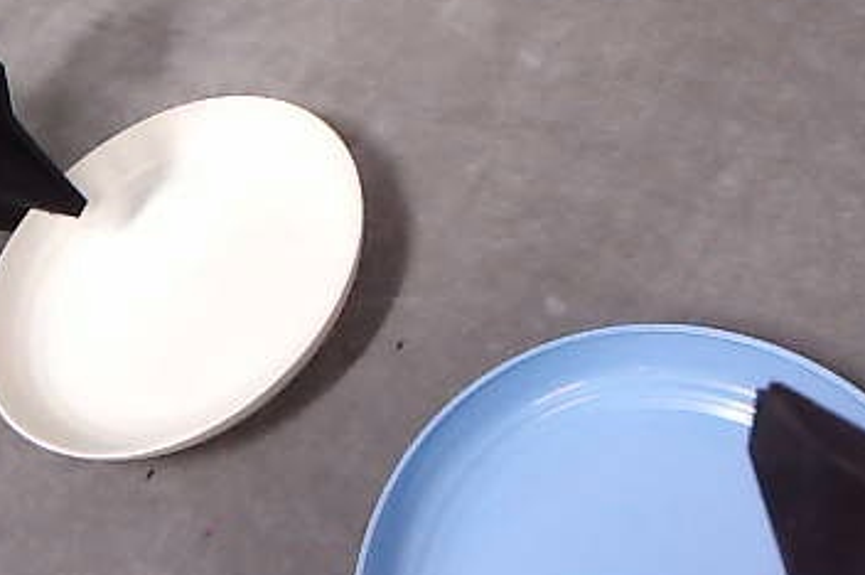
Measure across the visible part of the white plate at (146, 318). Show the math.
Actual span ≈ 19.7 cm
Edge pixels: (22, 431), (328, 126)
Span in the image = √((328 - 22)² + (431 - 126)²) = 432 px
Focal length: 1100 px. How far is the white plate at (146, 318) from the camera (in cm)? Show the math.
Depth = focal length × actual span / span in the image = 1100 × 19.7 / 432 = 50.2 cm
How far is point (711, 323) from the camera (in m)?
0.429
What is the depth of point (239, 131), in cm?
57.4
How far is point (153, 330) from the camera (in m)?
0.524
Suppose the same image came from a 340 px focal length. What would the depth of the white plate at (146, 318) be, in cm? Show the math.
Depth = focal length × actual span / span in the image = 340 × 19.7 / 432 = 15.5 cm
